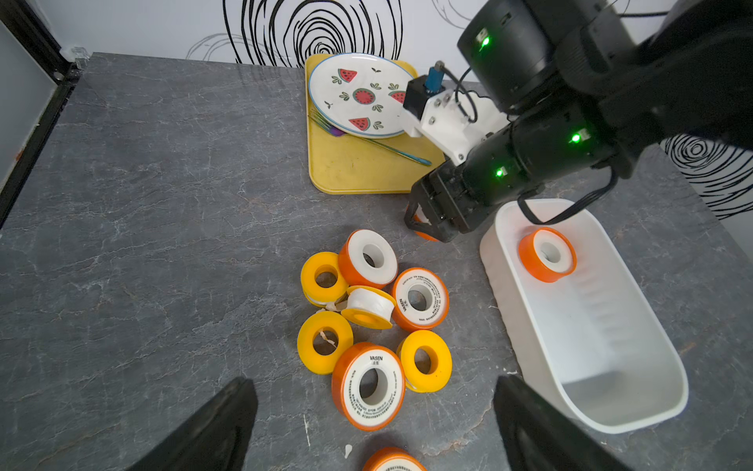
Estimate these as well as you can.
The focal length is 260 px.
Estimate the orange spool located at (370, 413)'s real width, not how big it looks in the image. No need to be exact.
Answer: About 0.07m.
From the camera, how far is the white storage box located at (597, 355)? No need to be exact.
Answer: About 0.34m.
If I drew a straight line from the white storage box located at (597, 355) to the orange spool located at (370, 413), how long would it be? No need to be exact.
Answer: About 0.31m.
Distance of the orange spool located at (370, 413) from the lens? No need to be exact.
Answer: About 0.25m.
